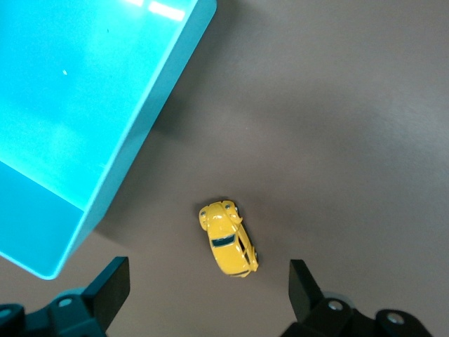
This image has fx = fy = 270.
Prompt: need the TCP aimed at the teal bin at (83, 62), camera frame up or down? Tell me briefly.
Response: It's up.

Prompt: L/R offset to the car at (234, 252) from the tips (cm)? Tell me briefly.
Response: 1.9cm to the right.

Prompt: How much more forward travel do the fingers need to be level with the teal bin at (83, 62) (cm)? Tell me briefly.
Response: About 14.0cm along the axis.

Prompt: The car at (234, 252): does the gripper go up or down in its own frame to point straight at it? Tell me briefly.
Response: Move down.

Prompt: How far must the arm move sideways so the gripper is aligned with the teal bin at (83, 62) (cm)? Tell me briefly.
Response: About 14.4cm to the left.

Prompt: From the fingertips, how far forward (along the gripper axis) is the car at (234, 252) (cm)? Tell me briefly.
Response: 14.9cm in the pointing direction.

